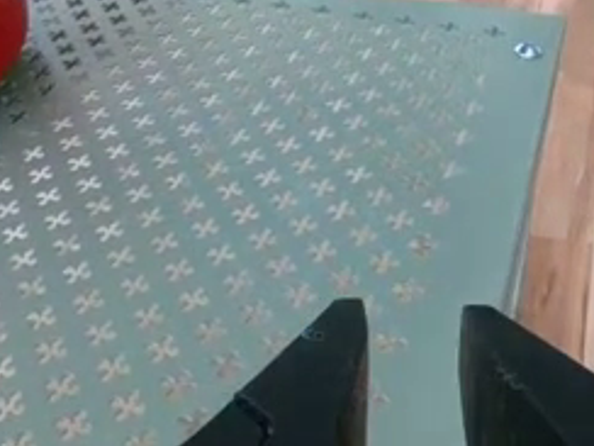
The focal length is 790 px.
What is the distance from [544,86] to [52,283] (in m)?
0.160

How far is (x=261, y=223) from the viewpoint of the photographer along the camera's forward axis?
0.687ft

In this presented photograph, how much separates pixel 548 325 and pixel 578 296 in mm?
25

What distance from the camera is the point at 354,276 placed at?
0.633ft

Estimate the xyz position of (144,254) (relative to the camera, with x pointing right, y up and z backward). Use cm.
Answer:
(-3.8, -0.8, -20.3)

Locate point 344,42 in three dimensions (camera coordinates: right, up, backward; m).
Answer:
(0.017, 0.063, -0.274)

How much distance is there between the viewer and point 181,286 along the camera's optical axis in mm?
194

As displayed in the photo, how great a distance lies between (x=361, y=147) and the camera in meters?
0.230

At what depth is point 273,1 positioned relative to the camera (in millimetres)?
299

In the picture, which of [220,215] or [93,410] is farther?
[220,215]

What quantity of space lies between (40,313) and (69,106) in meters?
0.088

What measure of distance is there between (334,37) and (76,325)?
142mm

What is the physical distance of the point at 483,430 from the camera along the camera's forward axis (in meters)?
0.091

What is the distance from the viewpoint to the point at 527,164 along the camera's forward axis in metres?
0.220

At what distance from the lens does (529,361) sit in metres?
0.085

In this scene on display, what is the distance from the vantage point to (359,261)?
0.644 ft

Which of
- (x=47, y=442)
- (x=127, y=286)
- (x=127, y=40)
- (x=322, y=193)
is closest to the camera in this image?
(x=47, y=442)

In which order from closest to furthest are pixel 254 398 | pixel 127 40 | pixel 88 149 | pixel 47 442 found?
pixel 254 398
pixel 47 442
pixel 88 149
pixel 127 40

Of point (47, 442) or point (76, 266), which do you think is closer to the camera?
point (47, 442)

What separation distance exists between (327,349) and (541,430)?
0.026m

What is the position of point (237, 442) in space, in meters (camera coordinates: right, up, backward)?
(-0.005, -0.019, -0.067)

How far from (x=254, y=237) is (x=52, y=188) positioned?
0.203 feet

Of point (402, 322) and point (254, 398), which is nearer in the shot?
point (254, 398)
